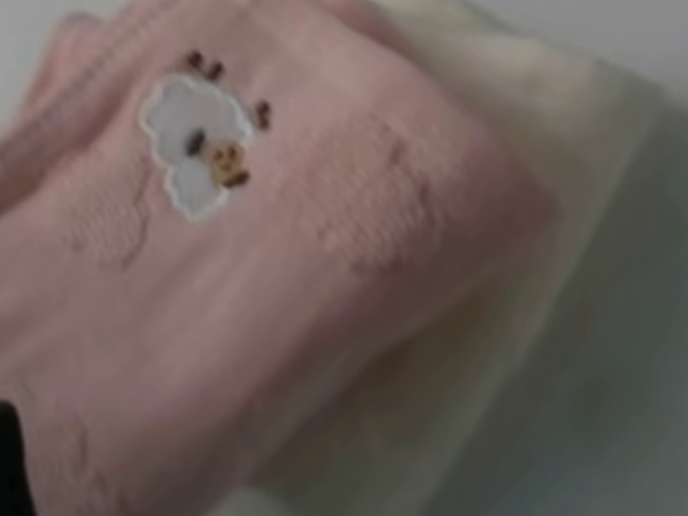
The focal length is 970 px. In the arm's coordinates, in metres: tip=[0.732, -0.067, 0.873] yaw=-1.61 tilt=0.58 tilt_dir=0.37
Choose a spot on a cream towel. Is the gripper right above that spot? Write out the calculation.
Cream towel: at (529, 271)
Where the gripper would land: (527, 369)
Offset right in the image ≈ 0.002 m
Offset up in the image ≈ 0.026 m
Image right, in the arm's axes = (cos(yaw), sin(yaw)) = (cos(-1.61), sin(-1.61)) = (-0.039, -0.999)
Image up, in the arm's axes = (-sin(yaw), cos(yaw)) = (0.999, -0.039)
Move = offset right × image right + offset up × image up = 0.002 × (-0.039, -0.999) + 0.026 × (0.999, -0.039) = (0.026, -0.003) m
Target = tip + move = (0.732, -0.067) + (0.026, -0.003) = (0.758, -0.070) m
Length of the move = √(0.026² + (-0.003)²) = 0.026 m
Lined up (within 0.02 m)? 0.026 ≥ 0.02, so no
